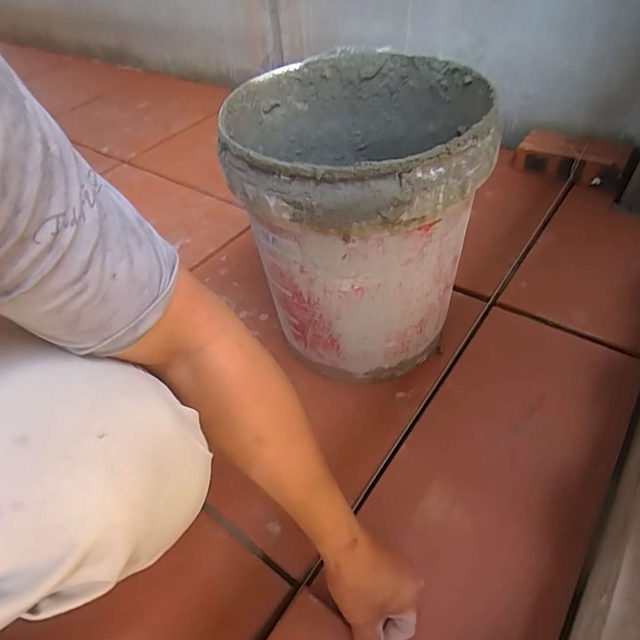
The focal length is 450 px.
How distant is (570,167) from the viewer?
0.887 metres

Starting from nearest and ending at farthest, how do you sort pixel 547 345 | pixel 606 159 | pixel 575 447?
1. pixel 575 447
2. pixel 547 345
3. pixel 606 159

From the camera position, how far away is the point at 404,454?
1.856 feet

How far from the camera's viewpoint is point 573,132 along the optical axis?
0.887m

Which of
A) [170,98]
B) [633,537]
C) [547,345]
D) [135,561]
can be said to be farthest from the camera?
[170,98]

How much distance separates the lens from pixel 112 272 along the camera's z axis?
240 millimetres

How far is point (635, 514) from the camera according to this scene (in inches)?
16.47

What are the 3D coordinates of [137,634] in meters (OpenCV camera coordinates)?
(-0.184, 0.318, 0.453)

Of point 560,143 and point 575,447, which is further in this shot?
point 560,143

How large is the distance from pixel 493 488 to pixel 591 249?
1.632 feet

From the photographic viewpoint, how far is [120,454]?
0.743 feet

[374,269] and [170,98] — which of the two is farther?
[170,98]

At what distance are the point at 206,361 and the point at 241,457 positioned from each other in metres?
0.086

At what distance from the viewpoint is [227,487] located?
1.779 feet

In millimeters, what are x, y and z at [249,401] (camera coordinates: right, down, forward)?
(-53, 61, 336)

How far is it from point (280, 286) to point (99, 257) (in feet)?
1.075

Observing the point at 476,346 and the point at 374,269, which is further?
the point at 476,346

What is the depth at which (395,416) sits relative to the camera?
600 millimetres

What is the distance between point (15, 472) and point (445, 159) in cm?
37.5

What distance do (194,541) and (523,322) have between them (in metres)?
0.549

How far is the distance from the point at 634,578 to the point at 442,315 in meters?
0.337

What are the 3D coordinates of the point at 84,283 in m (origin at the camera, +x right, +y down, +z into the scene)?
(-0.120, -0.019, 0.229)

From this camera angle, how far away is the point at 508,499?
1.711 ft
